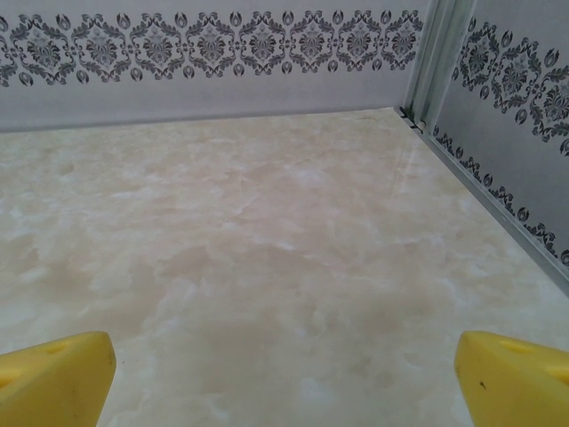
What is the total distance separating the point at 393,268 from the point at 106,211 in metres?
0.23

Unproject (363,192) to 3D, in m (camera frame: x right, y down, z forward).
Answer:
(0.071, -0.022, 0.316)

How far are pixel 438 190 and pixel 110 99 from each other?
0.39m

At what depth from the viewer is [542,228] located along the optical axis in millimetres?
331

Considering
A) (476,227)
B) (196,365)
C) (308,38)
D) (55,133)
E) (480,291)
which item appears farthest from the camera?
(308,38)

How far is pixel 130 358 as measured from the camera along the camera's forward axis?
193 millimetres

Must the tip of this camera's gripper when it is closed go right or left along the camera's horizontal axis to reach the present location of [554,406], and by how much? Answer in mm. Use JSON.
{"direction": "right", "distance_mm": 47}

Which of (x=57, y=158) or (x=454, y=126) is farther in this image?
(x=454, y=126)

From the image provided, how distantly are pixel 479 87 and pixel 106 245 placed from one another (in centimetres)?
41.5

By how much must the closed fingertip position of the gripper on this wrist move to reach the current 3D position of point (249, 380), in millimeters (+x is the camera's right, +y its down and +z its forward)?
(-20, 53, 95)

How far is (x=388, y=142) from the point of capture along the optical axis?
38.4cm

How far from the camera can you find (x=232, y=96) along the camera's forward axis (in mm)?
445

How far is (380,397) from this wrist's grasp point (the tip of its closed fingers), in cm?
12.1

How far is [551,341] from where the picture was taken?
8.46 inches

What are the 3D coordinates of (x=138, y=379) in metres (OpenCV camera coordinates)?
(-0.078, 0.086, 0.185)

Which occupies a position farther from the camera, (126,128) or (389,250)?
(126,128)

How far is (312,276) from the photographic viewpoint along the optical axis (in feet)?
0.80

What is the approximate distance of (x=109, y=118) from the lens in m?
0.43

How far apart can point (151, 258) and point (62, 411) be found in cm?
17.9

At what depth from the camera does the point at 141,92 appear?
423 mm

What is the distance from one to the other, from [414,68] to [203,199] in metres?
0.35

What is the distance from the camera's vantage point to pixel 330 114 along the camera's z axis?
1.409ft

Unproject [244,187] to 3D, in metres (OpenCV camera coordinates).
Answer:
(-0.036, -0.027, 0.313)

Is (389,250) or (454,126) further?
(454,126)

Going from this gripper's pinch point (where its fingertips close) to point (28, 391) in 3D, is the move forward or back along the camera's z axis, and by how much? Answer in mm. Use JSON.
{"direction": "back", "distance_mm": 29}

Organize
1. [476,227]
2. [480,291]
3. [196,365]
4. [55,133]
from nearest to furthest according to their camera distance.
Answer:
[196,365] < [480,291] < [476,227] < [55,133]

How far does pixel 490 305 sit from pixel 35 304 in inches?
11.53
